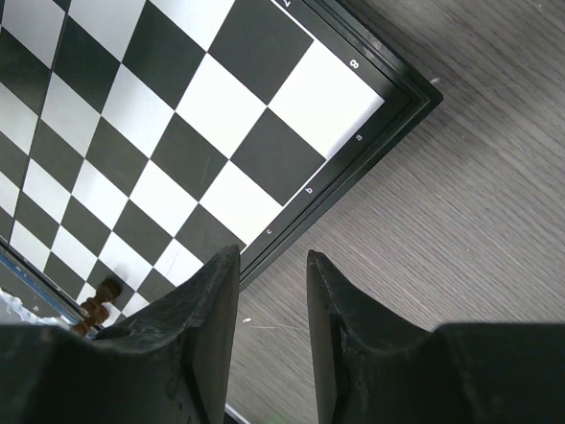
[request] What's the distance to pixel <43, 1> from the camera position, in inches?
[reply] 8.0
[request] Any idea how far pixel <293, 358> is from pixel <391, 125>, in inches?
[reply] 7.4
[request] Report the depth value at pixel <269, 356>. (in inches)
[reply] 11.7
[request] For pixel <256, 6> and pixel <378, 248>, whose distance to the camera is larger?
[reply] pixel <378, 248>
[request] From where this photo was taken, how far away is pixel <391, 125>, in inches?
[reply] 6.4
